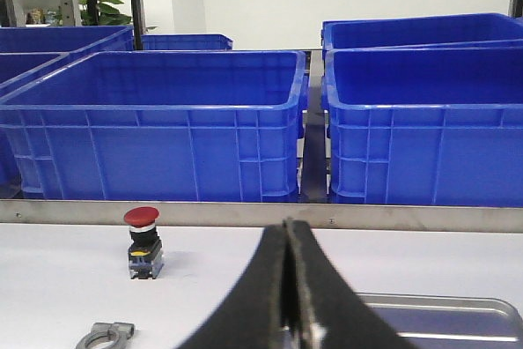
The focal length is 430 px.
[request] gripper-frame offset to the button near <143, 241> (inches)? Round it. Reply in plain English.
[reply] Using the gripper's own axes, the move from the fingertips to the button near <143, 241> is 6 inches to the left, 8 inches down and 13 inches forward.
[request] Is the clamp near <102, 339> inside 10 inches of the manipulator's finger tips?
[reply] No.
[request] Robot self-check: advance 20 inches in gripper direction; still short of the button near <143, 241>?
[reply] No.
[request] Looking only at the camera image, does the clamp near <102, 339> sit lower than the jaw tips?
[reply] Yes.
